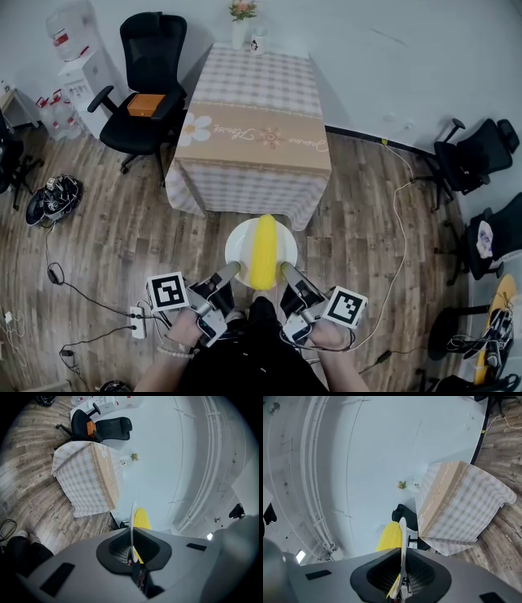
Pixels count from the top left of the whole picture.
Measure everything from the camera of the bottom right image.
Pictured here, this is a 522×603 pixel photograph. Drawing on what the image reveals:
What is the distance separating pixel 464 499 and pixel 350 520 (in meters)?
2.424

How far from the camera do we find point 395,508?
1.576 metres

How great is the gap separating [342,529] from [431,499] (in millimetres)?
2881

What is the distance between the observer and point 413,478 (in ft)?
3.795

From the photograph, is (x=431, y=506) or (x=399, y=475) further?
(x=399, y=475)

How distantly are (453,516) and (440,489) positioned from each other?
21.1 cm

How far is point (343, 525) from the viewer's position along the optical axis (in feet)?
7.434

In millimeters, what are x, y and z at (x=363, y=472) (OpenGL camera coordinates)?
(-527, 494, -1407)

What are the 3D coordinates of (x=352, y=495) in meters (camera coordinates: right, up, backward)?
(-0.886, 0.101, -1.694)

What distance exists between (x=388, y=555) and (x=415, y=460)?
128.6 centimetres

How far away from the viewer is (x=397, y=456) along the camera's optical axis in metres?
1.164

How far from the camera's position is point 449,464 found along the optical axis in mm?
430

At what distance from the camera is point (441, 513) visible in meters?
0.444

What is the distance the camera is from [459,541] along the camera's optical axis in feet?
1.635

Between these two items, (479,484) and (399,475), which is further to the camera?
(399,475)

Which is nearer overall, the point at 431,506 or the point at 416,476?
the point at 431,506

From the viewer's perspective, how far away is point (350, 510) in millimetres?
1907
